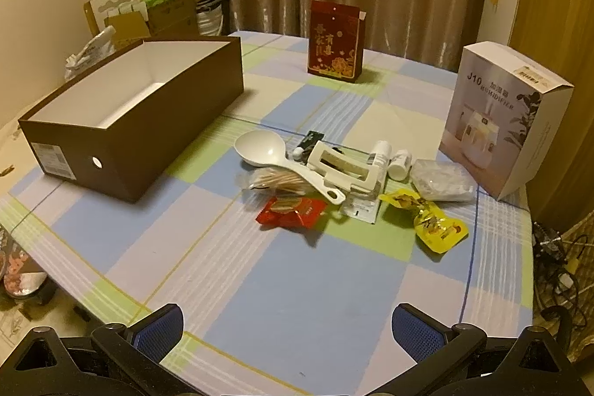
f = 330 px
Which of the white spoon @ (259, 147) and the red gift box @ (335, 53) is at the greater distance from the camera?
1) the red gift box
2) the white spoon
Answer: 1
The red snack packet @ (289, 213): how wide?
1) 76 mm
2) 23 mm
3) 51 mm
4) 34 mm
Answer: 4
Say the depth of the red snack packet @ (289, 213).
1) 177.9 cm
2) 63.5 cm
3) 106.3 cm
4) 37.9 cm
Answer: 4
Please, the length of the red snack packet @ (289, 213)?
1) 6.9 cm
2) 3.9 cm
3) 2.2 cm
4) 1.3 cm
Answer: 1
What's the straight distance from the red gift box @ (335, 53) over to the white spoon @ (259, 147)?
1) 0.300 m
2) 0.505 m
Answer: 1
